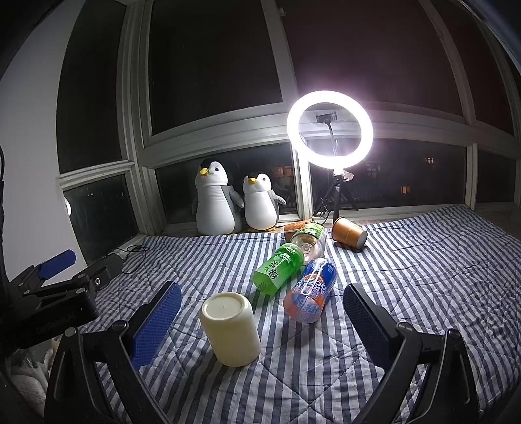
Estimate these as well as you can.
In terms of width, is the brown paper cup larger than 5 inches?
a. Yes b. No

b. No

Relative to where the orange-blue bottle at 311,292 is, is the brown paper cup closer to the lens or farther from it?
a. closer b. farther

b. farther

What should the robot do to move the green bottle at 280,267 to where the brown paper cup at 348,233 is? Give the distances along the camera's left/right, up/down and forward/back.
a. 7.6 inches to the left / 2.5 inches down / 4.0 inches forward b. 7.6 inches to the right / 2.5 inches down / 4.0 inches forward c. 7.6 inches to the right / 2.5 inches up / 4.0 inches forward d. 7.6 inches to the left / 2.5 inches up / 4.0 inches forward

c. 7.6 inches to the right / 2.5 inches up / 4.0 inches forward

